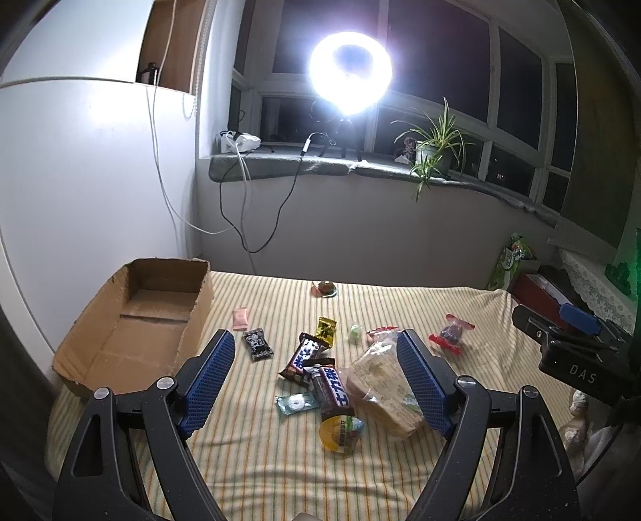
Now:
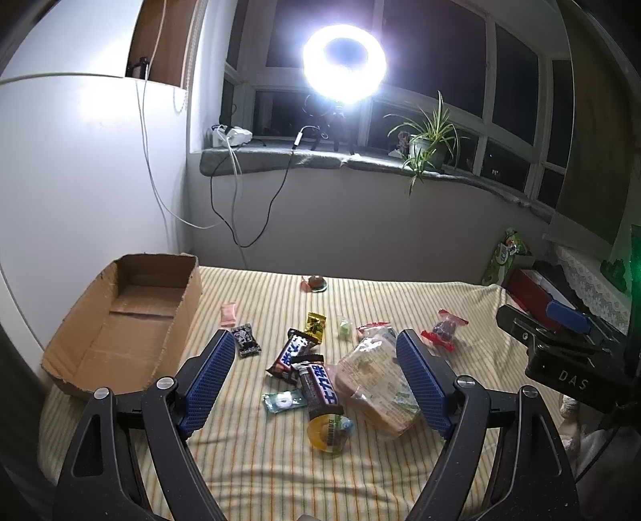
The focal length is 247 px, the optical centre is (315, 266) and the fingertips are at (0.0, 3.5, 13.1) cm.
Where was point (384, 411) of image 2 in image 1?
[394, 412]
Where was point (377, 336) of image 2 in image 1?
[387, 340]
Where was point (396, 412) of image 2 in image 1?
[405, 413]
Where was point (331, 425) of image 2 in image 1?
[343, 426]
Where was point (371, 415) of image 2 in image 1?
[381, 416]
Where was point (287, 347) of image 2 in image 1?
[299, 350]
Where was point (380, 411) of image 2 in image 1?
[391, 413]
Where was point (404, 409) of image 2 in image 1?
[413, 410]
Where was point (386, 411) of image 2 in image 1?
[396, 412]
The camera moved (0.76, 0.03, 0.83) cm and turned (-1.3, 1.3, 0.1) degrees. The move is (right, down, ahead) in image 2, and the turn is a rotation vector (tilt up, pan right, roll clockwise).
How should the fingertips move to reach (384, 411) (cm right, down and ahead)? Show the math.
Match in image 1: (394, 412)
Lens distortion: too large to triangulate
Depth by eye ≈ 20.6 cm
Right of the camera ≈ 6.7 cm
Down from the camera ≈ 14.2 cm
From the fingertips = (right, down, depth) - fingertips = (6.7, 14.2, 20.6) - (0.0, 3.5, 13.1) = (6.7, 10.7, 7.5) cm
Would closing now pinch that exact spot? no
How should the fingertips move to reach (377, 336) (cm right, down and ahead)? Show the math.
Match in image 1: (387, 340)
Lens distortion: small
With the camera's turn undone = (387, 340) rotated by (1.3, -1.3, -0.1) degrees = (381, 333)
Shift in x = 381 - 377 = 4 px, too small to triangulate
Depth by eye ≈ 27.7 cm
Right of the camera ≈ 7.3 cm
Down from the camera ≈ 8.3 cm
From the fingertips = (right, down, depth) - fingertips = (7.3, 8.3, 27.7) - (0.0, 3.5, 13.1) = (7.3, 4.8, 14.6) cm
Would closing now pinch that exact spot? no
